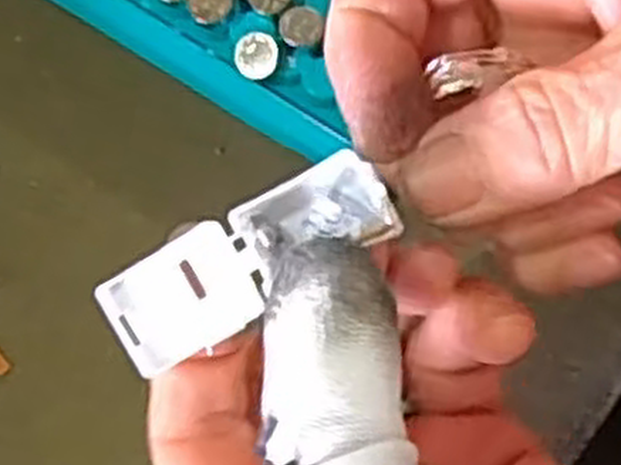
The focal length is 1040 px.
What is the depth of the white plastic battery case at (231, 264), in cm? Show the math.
Edge pixels: (116, 338), (379, 178)
Actual span ≈ 5.5 cm
Span in the image = √((379 - 116)² + (338 - 178)²) = 308 px
Distance = focal length · actual span / span in the image = 1040 · 5.5 / 308 = 18.6 cm
